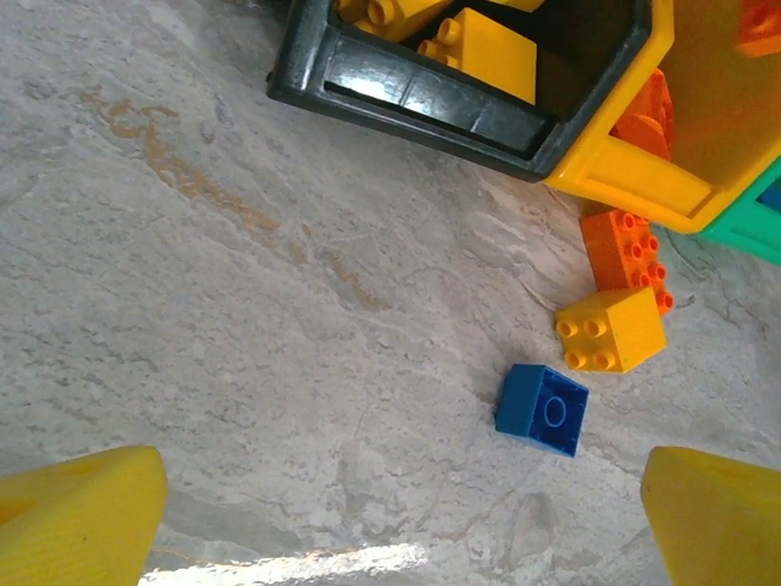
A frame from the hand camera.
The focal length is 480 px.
Compute the lateral displacement of the yellow brick near [610, 331] from the center of the fingertips. Use a full sentence.

Measured sideways from the fingers, the position of the yellow brick near [610, 331] is 9.5 centimetres right.

Tell me whether the jaws would still fall short of the yellow brick near [610, 331] once pushed 20 centimetres along their axis. (Y/N)

N.

how far the loose orange-red brick near [626, 250] from gripper fingers
Use a full sentence.

Distance from the claw tips to the loose orange-red brick near [626, 250] is estimated at 20.1 centimetres.

How far is the blue brick near [541, 408] from my fingertips? Use a full sentence.

From the end effector fingertips to the blue brick near [541, 408] it is 12.8 centimetres.

